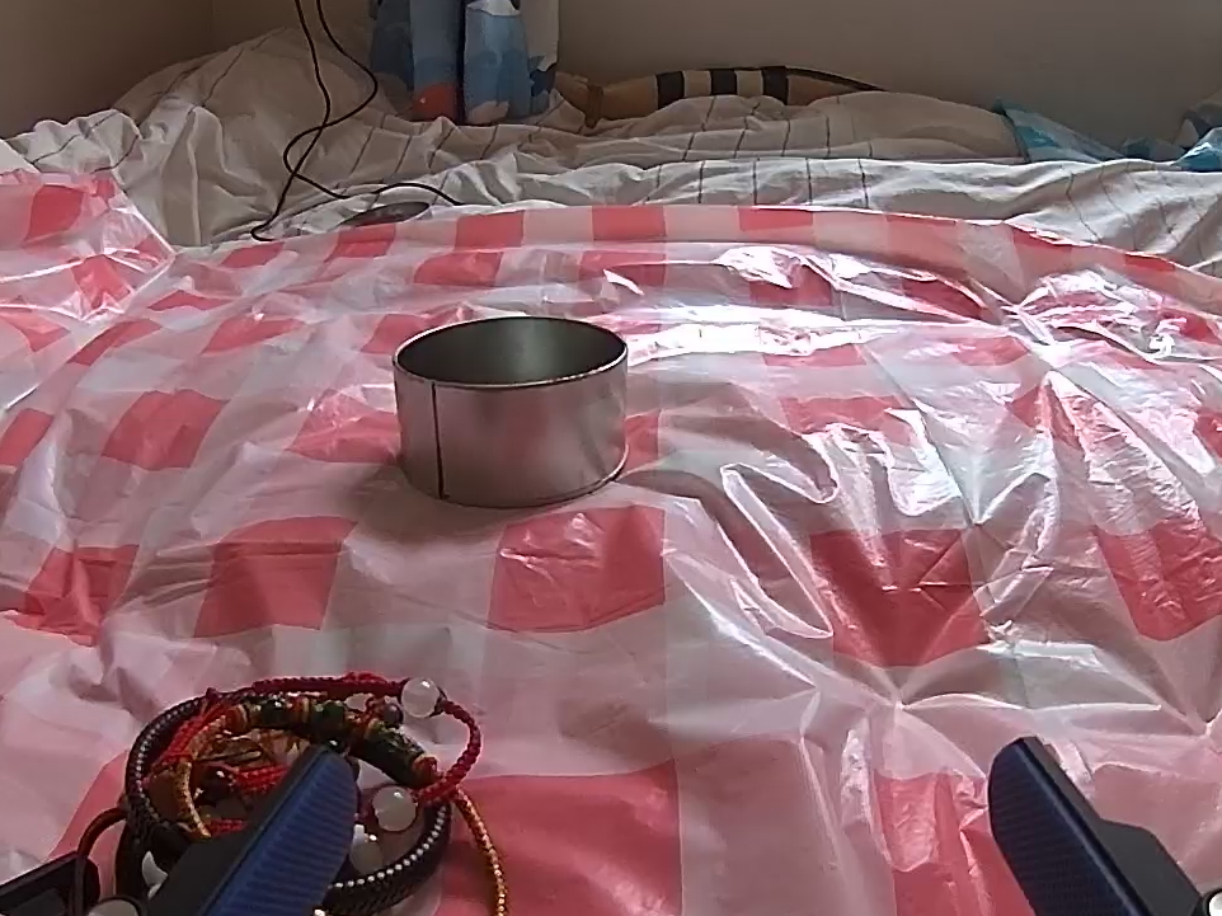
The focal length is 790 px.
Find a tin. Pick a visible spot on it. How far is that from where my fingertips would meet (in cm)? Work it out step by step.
Where the fingertips would meet: pixel (678, 754), depth: about 12.9 cm
Tin: pixel (513, 413), depth: about 28.4 cm
Forward = object depth - fingertip depth = 28.4 - 12.9 = 15.5 cm
Right of the fingertips: about -6.0 cm
Down from the fingertips: about -8.3 cm
Total distance = sqrt(forward^2 + right^2 + down^2) = sqrt(15.5^2 + (-6.0)^2 + (-8.3)^2) = 18.6 cm
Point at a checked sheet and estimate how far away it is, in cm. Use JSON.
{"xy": [924, 576], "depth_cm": 25.9}
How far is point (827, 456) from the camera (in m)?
0.306
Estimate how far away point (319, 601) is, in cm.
24.0
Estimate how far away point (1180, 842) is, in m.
0.150
